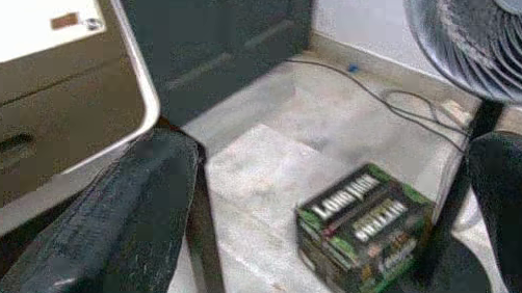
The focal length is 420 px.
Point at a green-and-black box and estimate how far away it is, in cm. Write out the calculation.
Location: (363, 231)
Opposite edges: (313, 270), (414, 190)
Size in the image = √((414 - 313)² + (270 - 190)²) = 129 px
Actual size ≈ 26.8 cm
Depth = focal length × actual size / size in the image = 420 × 26.8 / 129 = 87.3 cm
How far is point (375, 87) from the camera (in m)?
1.420
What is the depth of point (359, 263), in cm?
76.3
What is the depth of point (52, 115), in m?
0.389
